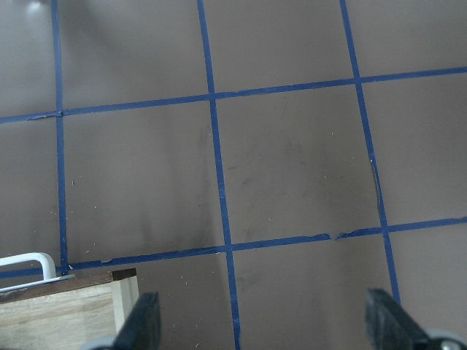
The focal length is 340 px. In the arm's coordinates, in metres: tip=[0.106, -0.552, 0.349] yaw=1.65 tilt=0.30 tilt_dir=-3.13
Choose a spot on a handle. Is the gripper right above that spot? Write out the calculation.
Handle: at (46, 260)
Where the gripper would land: (242, 261)
Offset right in the picture ≈ -0.207 m
Offset up in the picture ≈ 0.012 m
Picture right, in the arm's axes = (cos(yaw), sin(yaw)) = (cos(1.65), sin(1.65)) = (-0.079, 0.997)
Picture up, in the arm's axes = (-sin(yaw), cos(yaw)) = (-0.997, -0.079)
Move = offset right * picture right + offset up * picture up = -0.207 * (-0.079, 0.997) + 0.012 * (-0.997, -0.079) = (0.004, -0.207) m
Goal = tip + move = (0.106, -0.552) + (0.004, -0.207) = (0.110, -0.759) m
Length of the move = sqrt(0.004^2 + (-0.207)^2) = 0.207 m
Lined up (within 0.02 m)? 0.207 >= 0.02, so no
